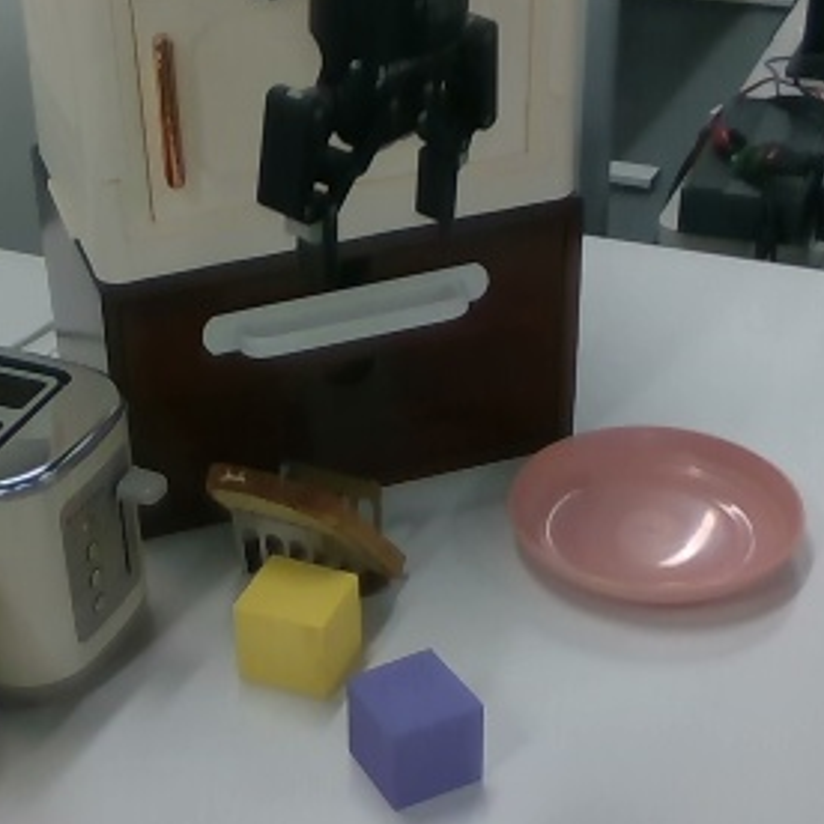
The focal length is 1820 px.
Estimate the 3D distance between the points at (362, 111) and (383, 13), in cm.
5.3
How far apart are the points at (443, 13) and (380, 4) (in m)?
0.03
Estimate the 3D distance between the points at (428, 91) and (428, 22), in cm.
5.3
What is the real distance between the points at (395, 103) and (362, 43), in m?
0.04
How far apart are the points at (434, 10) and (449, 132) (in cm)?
9.4
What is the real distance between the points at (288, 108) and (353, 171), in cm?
4.9
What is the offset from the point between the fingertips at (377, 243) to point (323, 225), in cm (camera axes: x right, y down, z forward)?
-3.2, -0.4, -5.0
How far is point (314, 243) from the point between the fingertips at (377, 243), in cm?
6.1
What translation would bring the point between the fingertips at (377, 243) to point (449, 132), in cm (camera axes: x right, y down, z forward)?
3.3, -5.3, -2.4
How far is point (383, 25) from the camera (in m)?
0.83
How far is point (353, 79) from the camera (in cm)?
85.1
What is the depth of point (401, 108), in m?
0.87
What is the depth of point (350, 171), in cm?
86.9
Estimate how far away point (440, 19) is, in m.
0.83
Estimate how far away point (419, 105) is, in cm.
89.2
